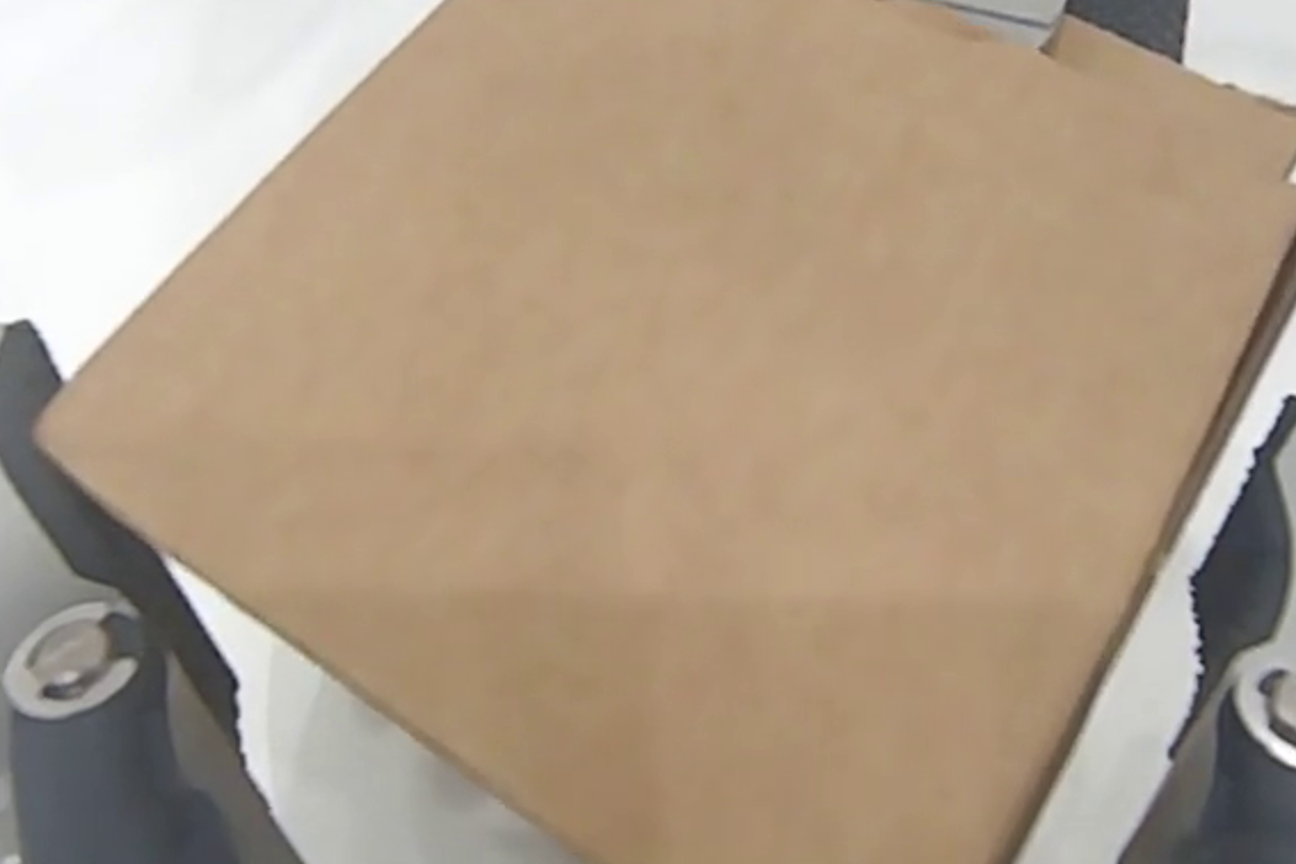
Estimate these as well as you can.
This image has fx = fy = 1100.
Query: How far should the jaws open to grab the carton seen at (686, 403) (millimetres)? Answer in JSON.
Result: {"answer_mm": 82}
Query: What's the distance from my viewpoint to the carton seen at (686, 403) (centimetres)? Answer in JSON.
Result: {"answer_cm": 8.9}
